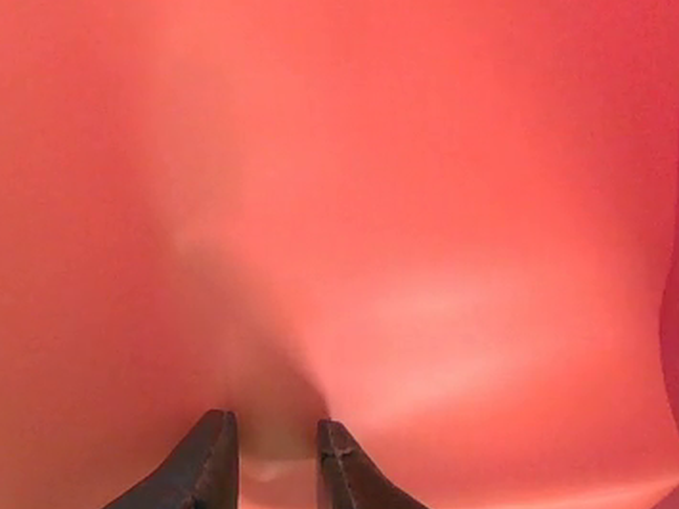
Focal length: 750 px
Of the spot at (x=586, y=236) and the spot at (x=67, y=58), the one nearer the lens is the spot at (x=67, y=58).
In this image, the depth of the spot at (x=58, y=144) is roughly 11.9 cm.
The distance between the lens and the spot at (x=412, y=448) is 14.7 cm.
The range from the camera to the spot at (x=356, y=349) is 13.9 cm.
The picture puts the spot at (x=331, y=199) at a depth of 13.1 cm.
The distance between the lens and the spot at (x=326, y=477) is 11.7 cm.
